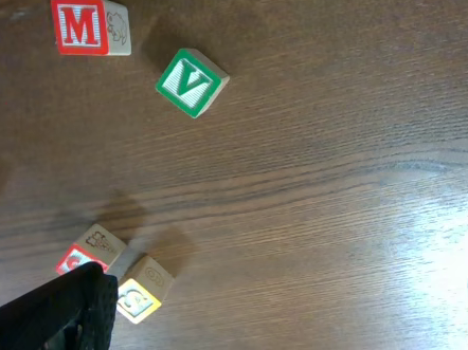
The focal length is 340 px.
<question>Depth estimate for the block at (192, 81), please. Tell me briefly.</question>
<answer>20.2 cm or so.</answer>
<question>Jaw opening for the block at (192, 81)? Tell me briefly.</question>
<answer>roughly 3.2 cm</answer>
